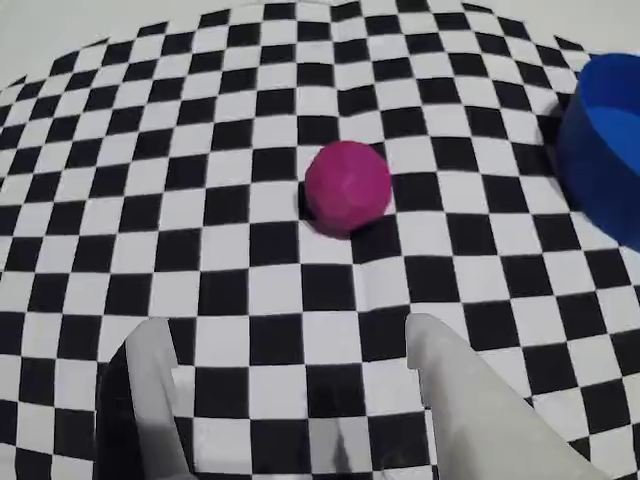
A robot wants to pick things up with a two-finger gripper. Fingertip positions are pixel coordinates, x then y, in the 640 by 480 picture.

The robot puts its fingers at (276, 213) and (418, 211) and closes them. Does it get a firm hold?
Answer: Yes

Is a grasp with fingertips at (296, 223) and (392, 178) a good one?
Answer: Yes

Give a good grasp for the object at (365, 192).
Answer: [[277, 204], [416, 206]]

